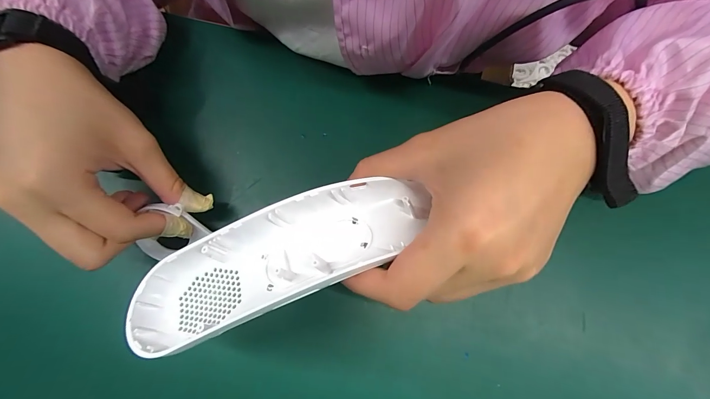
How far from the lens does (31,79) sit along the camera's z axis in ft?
0.547

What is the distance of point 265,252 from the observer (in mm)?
171

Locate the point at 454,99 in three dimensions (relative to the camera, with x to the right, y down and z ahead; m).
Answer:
(0.087, -0.088, 0.273)

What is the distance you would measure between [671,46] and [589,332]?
17.9 centimetres

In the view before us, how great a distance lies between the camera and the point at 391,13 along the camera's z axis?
0.181m

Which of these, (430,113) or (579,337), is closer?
(579,337)

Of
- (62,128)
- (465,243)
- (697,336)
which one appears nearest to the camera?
(465,243)

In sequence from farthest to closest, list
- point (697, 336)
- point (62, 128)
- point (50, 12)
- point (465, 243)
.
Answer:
1. point (697, 336)
2. point (50, 12)
3. point (62, 128)
4. point (465, 243)

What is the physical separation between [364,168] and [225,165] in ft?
0.493

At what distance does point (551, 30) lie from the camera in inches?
7.47

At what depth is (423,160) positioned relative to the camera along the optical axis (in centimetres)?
15.4

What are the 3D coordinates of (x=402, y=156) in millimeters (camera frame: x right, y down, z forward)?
(25, -22, 161)

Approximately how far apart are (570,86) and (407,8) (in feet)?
0.303

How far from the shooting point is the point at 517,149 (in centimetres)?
13.3

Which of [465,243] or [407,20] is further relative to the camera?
[407,20]

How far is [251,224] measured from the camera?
6.61 inches

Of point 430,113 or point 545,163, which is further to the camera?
point 430,113

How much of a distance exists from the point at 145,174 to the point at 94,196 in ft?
0.114

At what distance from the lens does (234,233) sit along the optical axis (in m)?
0.169

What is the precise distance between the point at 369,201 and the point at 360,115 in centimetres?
14.5

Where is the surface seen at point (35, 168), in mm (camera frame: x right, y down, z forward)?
(-155, -15, 150)

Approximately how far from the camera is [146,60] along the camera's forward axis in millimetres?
260

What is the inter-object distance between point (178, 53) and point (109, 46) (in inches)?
2.61
